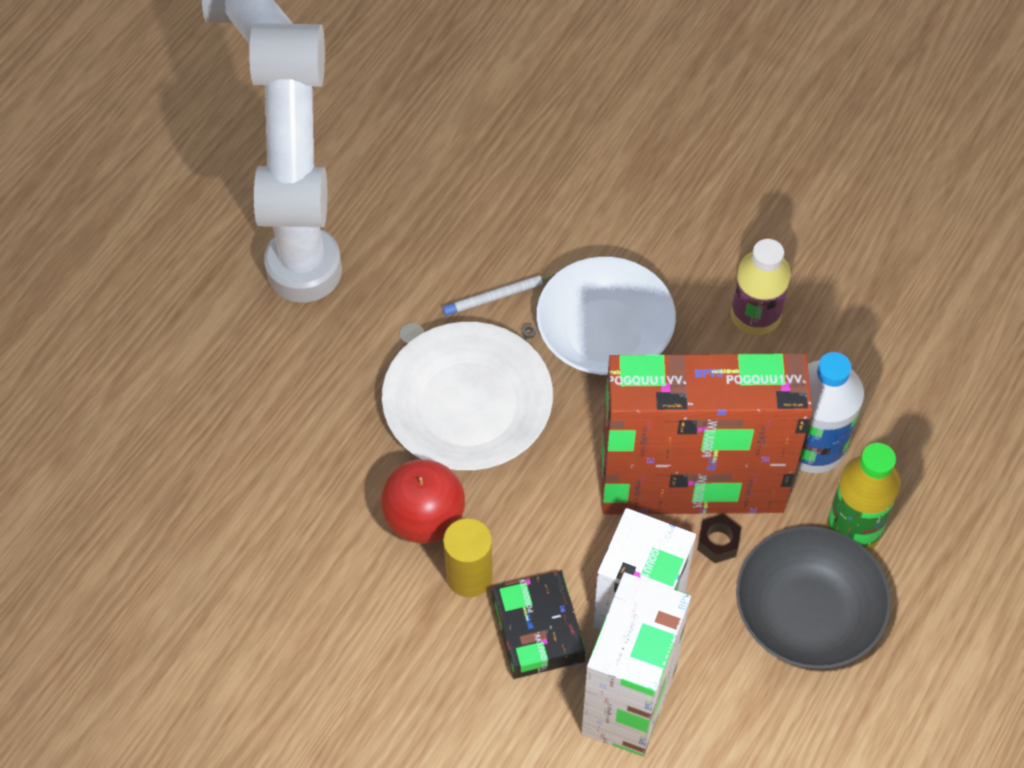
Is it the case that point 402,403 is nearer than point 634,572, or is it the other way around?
point 634,572

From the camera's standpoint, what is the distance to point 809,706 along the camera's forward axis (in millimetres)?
1753

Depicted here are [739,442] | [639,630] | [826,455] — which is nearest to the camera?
[639,630]

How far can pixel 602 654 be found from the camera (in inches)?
62.85

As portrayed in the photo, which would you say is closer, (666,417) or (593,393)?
(666,417)

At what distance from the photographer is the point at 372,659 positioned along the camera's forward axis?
1.777 metres

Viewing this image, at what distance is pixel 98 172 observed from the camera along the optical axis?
6.760 feet

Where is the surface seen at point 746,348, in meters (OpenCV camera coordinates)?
(0.242, -0.037, 1.946)

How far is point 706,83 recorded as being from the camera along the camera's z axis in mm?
2119

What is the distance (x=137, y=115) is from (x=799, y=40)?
752 mm

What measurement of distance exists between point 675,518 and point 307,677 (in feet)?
1.275

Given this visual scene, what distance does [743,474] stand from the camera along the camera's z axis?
177.8 centimetres

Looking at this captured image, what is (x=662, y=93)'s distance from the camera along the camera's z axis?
2.112 meters

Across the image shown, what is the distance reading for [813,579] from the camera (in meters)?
1.812

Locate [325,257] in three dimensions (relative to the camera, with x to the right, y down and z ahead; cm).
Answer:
(-19.4, -13.2, 196.2)

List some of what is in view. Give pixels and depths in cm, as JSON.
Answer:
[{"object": "cylinder", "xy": [468, 557], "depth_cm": 173.9}]

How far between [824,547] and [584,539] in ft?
0.758

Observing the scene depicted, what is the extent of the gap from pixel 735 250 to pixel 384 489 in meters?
0.479
